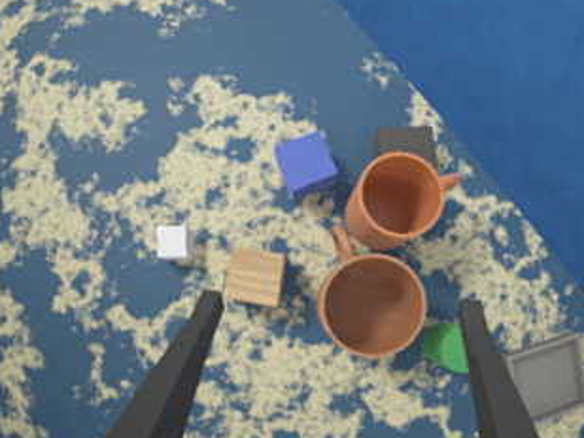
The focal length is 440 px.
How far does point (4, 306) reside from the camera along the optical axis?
17.95 inches

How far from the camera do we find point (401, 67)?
1074 mm

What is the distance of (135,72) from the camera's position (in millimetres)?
504

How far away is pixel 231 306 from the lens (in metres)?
0.46

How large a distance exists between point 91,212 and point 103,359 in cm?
16.3

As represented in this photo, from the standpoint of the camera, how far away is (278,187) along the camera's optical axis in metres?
0.48

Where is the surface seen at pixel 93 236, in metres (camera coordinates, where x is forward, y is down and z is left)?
(0.470, 0.029, 0.226)

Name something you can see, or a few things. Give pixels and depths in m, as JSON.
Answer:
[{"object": "cylinder", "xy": [445, 346], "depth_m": 0.379}, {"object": "tray", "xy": [550, 376], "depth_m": 0.430}, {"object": "cube", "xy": [305, 165], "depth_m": 0.431}, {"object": "mug", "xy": [369, 301], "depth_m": 0.451}, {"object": "block", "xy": [256, 276], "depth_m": 0.412}]

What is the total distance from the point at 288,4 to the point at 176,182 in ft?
0.88

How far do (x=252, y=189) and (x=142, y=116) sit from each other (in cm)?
16.1

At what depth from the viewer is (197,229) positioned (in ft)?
1.54

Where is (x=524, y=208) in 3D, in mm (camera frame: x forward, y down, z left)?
(994, -9, -578)

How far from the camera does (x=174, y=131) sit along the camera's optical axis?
1.608 feet

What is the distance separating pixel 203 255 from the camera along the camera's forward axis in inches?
18.35
